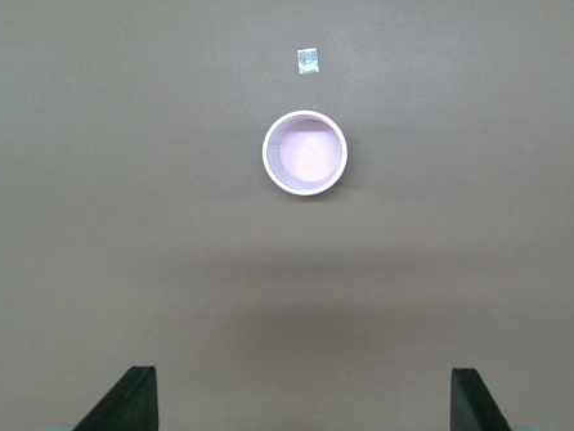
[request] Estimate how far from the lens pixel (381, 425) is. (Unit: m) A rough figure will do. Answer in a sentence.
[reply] From the viewpoint of this photo, pixel (381, 425) is 0.67m away.
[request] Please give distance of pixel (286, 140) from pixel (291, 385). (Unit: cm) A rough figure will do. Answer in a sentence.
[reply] Measured in 3D, the distance from pixel (286, 140) to pixel (291, 385) is 33cm.
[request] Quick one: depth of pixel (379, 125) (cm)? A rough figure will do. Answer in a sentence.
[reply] Looking through the camera, pixel (379, 125) is about 61cm away.
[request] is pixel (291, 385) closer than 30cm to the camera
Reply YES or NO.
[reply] NO
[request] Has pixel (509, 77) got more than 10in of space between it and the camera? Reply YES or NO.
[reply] YES
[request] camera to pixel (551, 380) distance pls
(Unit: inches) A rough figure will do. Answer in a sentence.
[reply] In this image, the depth of pixel (551, 380) is roughly 25in.
